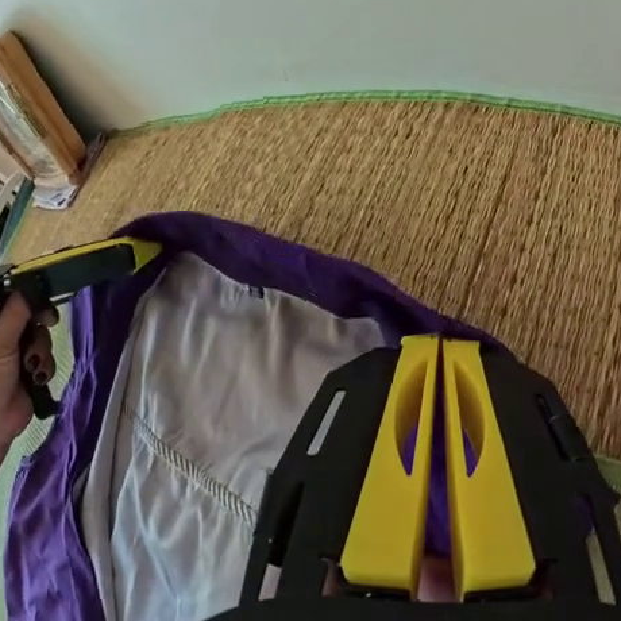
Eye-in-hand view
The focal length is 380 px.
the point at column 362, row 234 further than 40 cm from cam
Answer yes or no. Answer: no
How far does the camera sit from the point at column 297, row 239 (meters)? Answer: 0.325 m
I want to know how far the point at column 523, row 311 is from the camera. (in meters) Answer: 0.209 m
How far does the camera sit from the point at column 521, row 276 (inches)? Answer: 8.6 in
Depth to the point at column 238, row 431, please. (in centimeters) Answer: 27.2 cm
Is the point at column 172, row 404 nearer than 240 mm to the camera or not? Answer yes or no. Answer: no
